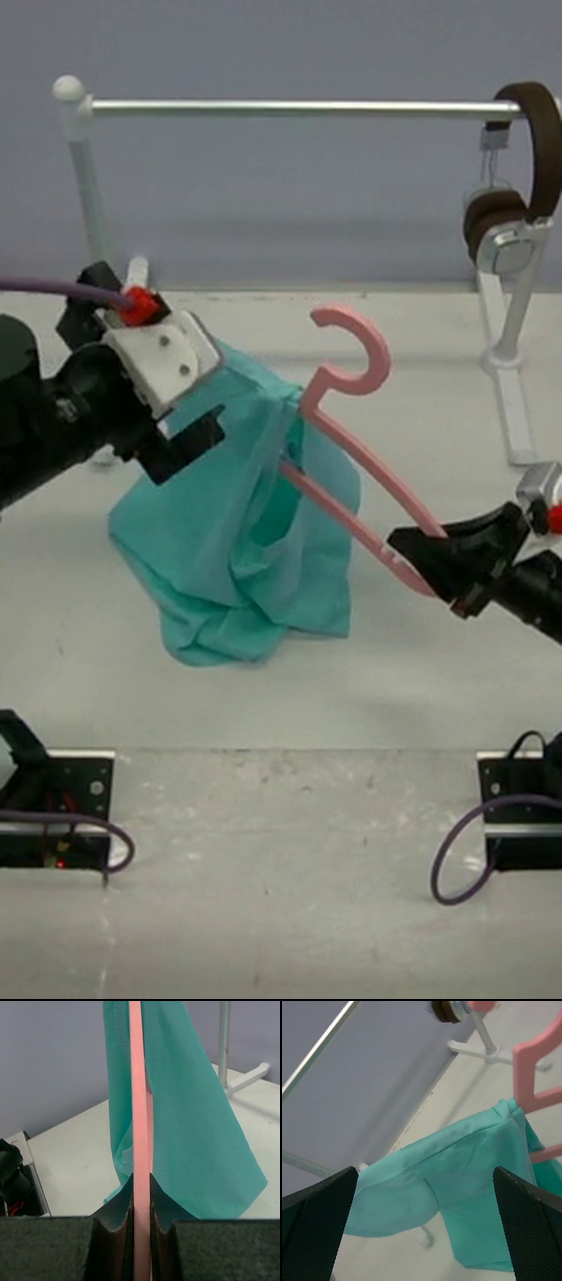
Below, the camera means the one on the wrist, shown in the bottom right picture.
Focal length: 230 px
the shirt at x=466, y=1170 camera distance (centimetres)	21.4
distance the shirt at x=466, y=1170 to point x=331, y=1021 (centimetres)	54.6
true distance point x=477, y=1144 to point x=546, y=1032 (centimetres)	9.8
3D dist point x=471, y=1096 to point x=471, y=1238 (centimetres)	41.5
